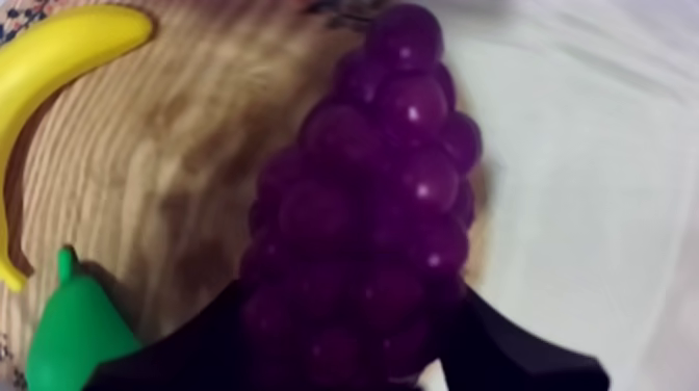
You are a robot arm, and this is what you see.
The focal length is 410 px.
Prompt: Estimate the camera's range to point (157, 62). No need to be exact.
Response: Approx. 149mm

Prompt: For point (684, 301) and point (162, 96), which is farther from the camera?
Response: Point (684, 301)

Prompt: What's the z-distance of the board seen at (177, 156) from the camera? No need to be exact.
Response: Approx. 163mm

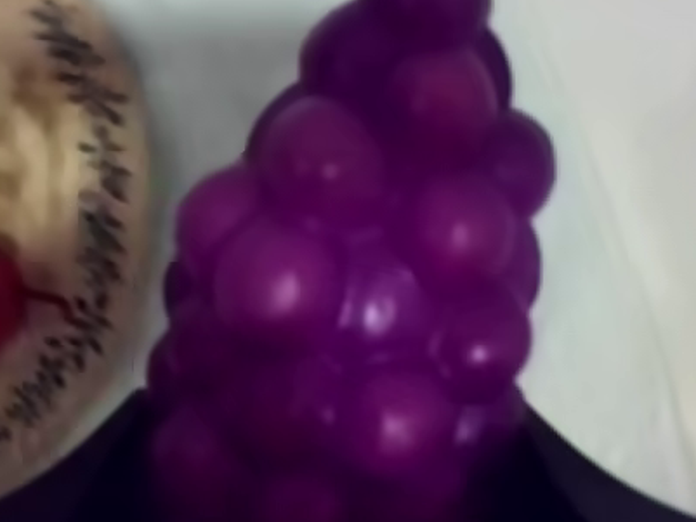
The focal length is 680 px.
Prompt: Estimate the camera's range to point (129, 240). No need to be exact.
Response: Approx. 296mm

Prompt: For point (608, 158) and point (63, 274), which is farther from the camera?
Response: Point (608, 158)

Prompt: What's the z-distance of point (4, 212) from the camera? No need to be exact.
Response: Approx. 282mm

